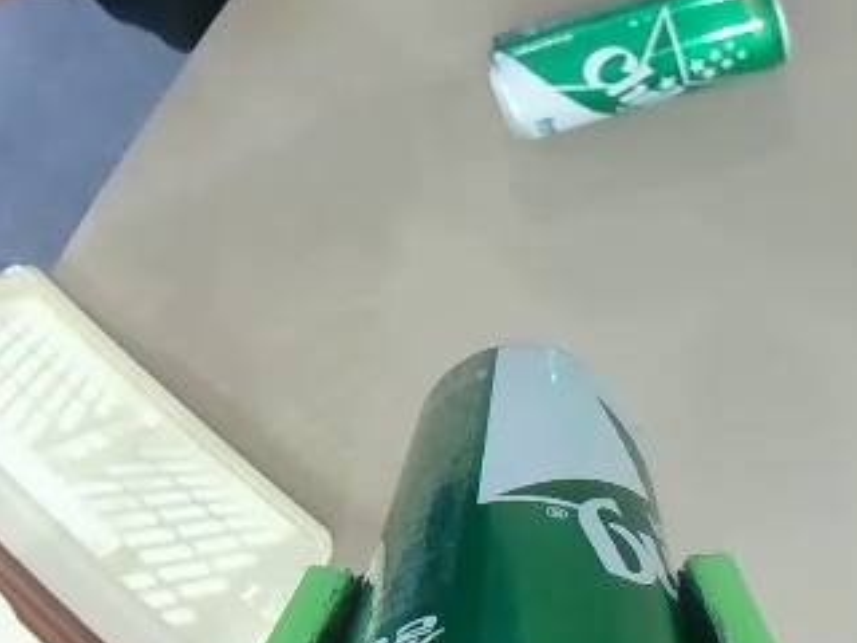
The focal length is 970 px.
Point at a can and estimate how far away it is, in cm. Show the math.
Position in the image: (563, 76)
Opposite edges: (623, 4), (654, 104)
Size in the image = √((654 - 623)² + (104 - 4)²) = 105 px
Real size ≈ 4.7 cm
Depth = focal length · real size / size in the image = 970 · 4.7 / 105 = 43.4 cm
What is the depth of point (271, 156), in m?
0.499
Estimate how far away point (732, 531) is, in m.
0.480
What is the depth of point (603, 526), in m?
0.138
